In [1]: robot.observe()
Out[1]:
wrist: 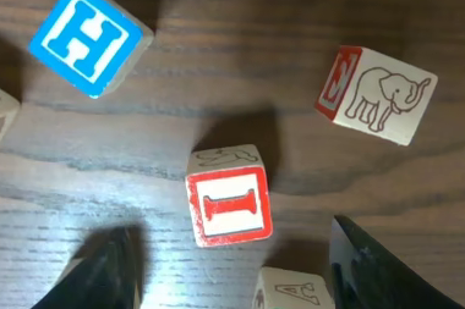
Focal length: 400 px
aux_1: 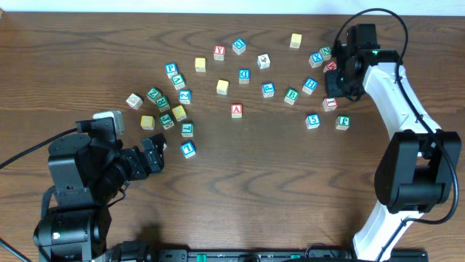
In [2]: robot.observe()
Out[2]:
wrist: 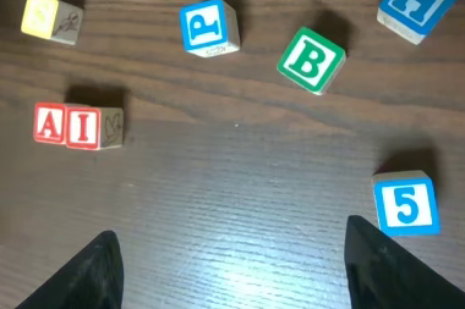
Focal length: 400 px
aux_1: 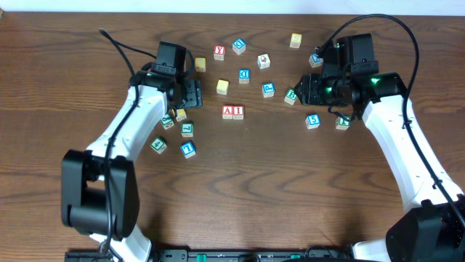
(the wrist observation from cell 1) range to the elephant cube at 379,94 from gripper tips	8.5cm
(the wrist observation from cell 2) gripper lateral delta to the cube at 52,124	Left 12.6cm
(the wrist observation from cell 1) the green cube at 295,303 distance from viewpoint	16.3cm
